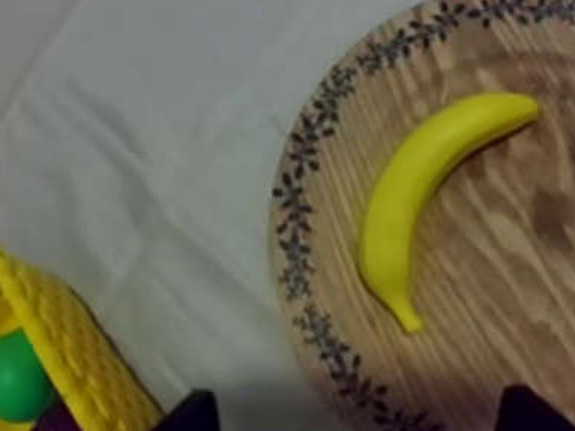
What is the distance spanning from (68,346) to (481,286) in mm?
258

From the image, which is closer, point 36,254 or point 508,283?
point 508,283

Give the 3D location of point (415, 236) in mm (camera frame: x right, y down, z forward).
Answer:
(80, 13, 359)

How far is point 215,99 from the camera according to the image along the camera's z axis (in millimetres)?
432

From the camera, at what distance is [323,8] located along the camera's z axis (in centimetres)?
41.2

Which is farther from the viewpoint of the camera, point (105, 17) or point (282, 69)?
point (105, 17)

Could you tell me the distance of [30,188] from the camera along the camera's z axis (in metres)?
0.49

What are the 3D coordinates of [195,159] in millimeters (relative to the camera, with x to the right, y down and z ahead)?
(-68, -41, 430)

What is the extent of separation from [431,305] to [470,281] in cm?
2.8

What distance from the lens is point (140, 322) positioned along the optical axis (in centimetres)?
42.7

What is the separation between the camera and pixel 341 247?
372 mm

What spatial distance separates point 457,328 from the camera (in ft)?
1.12

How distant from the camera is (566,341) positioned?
31.6cm

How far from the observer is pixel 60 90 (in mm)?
493

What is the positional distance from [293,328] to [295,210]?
7.7 centimetres

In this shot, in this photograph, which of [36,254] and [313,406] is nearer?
[313,406]

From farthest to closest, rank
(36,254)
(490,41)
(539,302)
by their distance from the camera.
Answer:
(36,254), (490,41), (539,302)

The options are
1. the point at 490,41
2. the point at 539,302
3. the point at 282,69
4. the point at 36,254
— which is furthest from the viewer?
the point at 36,254

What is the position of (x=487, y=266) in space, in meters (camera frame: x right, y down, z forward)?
(0.122, 0.031, 0.341)

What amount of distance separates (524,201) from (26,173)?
41.8cm

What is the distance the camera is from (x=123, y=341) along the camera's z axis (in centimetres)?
43.0

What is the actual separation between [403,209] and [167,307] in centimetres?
18.9

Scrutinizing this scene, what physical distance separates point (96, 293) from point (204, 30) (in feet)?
0.74
